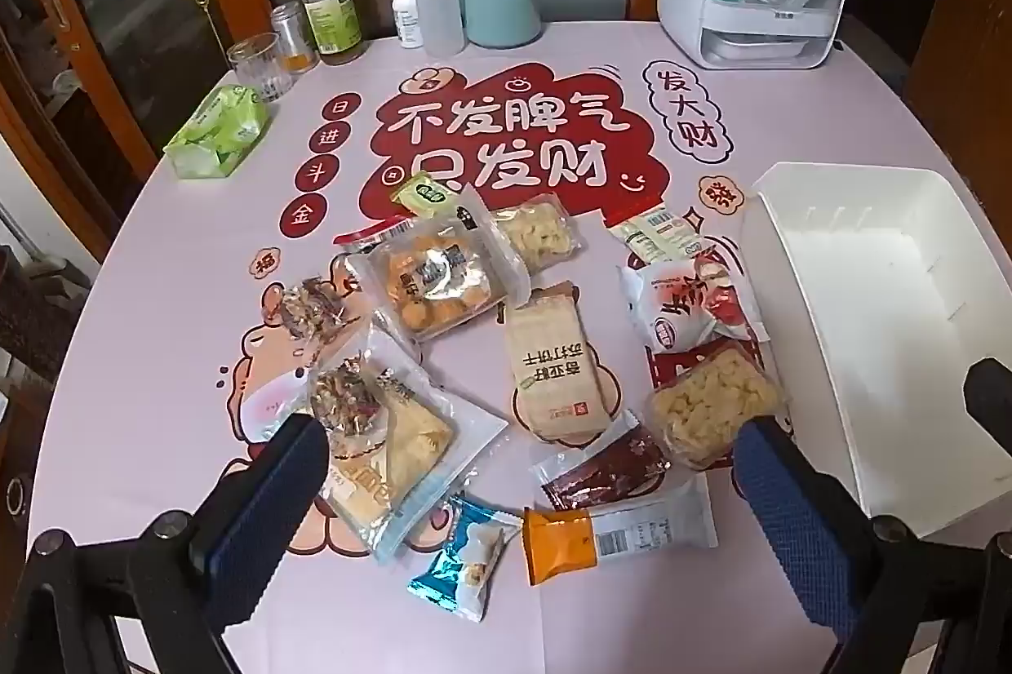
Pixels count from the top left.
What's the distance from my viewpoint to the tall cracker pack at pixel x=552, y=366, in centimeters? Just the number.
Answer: 36.9
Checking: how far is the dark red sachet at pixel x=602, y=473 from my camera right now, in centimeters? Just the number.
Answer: 32.1
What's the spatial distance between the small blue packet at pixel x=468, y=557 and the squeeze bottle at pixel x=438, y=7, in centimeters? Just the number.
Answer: 65.9
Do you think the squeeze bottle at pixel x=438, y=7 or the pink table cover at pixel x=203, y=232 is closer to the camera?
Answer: pink table cover
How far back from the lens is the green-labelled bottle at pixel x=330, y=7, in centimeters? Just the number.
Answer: 61.2
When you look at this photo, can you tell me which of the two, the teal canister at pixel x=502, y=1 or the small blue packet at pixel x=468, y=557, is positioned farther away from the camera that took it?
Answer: teal canister
